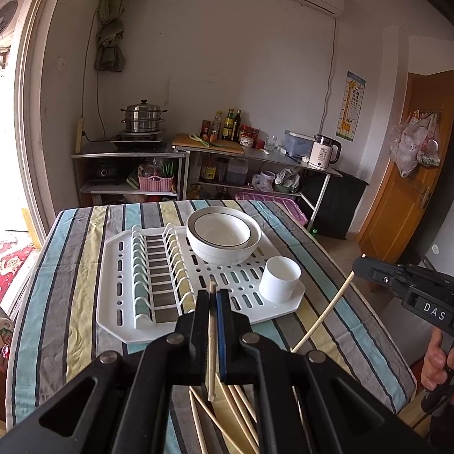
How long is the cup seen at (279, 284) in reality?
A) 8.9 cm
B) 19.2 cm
A)
